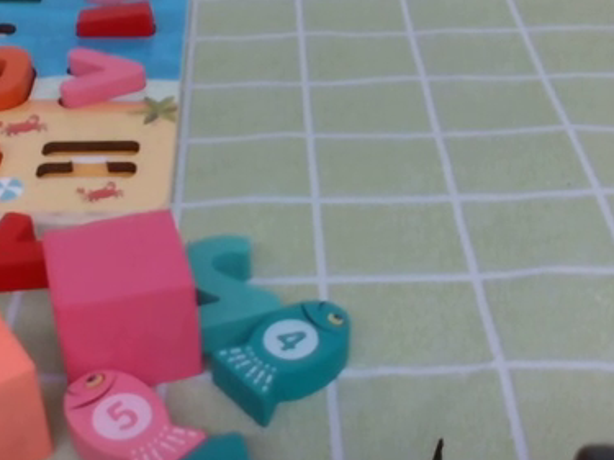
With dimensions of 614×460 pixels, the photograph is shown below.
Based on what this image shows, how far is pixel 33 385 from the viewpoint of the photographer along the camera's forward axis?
0.791 ft

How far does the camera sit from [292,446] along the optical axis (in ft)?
0.880

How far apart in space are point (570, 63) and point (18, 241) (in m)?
0.251

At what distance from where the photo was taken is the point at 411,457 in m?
0.267

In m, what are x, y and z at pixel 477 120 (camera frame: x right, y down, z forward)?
(0.067, -0.044, 0.399)

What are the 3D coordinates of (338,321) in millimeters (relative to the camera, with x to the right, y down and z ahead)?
(9, 27, 288)

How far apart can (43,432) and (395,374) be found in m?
0.102

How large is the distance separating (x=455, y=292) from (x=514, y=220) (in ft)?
0.149

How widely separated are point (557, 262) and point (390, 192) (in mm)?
63

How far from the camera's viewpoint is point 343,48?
443mm

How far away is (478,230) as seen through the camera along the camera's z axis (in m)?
0.345

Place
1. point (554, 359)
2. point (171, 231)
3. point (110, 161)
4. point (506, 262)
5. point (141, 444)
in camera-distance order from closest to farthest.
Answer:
point (141, 444) → point (171, 231) → point (554, 359) → point (506, 262) → point (110, 161)

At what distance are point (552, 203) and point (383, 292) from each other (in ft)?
0.261

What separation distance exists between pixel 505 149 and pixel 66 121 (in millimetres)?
169

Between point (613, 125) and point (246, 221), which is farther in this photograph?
point (613, 125)

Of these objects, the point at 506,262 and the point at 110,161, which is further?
the point at 110,161

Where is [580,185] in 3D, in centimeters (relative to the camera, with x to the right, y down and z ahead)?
(9.8, -1.6, 36.7)

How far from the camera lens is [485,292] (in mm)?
320

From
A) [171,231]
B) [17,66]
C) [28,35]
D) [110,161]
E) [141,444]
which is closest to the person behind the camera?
[141,444]

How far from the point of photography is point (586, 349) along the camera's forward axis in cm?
30.2

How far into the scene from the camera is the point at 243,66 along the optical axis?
1.410ft

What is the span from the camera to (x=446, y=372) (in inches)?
11.51
